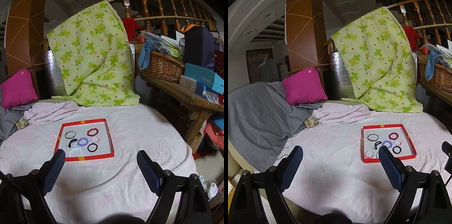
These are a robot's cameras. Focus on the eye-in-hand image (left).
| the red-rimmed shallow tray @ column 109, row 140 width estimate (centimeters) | 28 |
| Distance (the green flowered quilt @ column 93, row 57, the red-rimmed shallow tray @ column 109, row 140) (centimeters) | 83 |
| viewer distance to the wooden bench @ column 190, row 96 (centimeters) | 37 |
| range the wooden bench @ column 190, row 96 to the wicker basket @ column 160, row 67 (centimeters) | 38 |
